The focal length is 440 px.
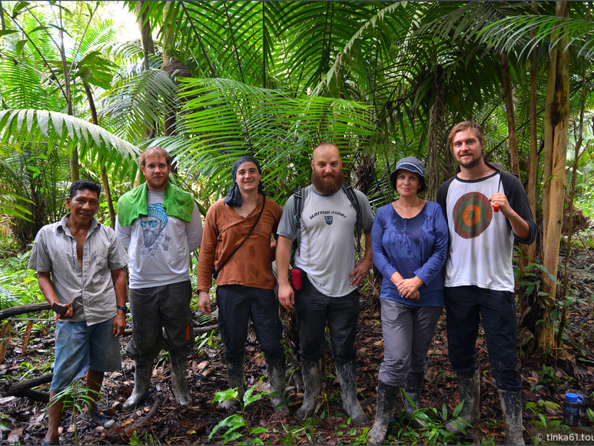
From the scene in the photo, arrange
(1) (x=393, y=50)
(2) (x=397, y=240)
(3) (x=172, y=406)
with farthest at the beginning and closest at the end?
(1) (x=393, y=50) → (3) (x=172, y=406) → (2) (x=397, y=240)

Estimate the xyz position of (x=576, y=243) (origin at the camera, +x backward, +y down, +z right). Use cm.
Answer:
(-838, 39, 541)

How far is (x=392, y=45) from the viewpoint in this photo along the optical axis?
4.31 metres

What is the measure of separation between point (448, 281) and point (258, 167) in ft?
5.13

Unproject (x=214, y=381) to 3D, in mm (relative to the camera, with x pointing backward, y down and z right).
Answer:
(-3980, 1445, -755)

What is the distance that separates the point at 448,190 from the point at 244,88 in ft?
5.25

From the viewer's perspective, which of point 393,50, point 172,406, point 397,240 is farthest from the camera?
point 393,50

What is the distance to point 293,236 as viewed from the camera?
10.3ft

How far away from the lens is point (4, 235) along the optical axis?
24.8 ft

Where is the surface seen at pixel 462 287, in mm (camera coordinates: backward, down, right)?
(-2880, 430, 1095)

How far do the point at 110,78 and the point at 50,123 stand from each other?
140 centimetres

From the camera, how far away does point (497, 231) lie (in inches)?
110

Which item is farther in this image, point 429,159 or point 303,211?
point 429,159

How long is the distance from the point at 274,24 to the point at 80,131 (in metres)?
1.88

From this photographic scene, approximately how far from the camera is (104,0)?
3912mm

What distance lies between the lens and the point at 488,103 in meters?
5.36

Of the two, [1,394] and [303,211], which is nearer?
[303,211]

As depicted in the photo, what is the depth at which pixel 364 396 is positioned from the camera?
143 inches

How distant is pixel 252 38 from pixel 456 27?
1.81 metres

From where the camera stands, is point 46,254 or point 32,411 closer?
point 46,254

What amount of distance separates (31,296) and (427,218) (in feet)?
15.7

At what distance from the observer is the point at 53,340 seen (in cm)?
504

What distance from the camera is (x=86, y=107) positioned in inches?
383
